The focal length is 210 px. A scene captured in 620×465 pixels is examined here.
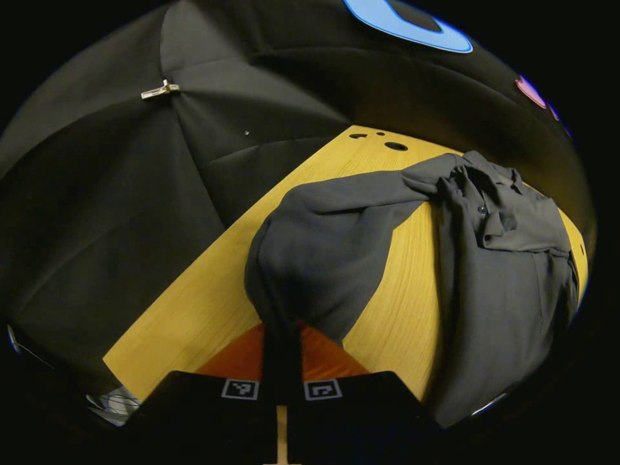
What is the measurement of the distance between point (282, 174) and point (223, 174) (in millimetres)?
184

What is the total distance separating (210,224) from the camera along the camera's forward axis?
530 millimetres

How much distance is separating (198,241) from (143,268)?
0.613 ft

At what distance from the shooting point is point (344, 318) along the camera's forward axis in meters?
0.145

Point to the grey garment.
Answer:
[506, 271]

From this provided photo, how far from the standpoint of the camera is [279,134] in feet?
1.740

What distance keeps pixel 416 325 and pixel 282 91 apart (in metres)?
0.618

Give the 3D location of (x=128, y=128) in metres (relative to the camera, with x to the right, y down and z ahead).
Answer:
(-0.400, -0.283, 0.273)

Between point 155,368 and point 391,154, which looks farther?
point 391,154

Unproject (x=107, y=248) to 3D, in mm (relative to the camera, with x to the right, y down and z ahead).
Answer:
(-485, 42, 318)

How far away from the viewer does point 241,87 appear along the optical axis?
0.397m

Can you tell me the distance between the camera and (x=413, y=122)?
0.426m

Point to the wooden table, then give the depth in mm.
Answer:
[194,303], 151 mm

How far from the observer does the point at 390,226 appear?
21.4cm

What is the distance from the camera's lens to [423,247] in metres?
0.202

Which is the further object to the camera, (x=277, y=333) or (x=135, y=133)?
(x=135, y=133)

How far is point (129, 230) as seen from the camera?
0.360 m

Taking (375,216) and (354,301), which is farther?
(375,216)

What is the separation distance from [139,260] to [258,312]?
1.555ft
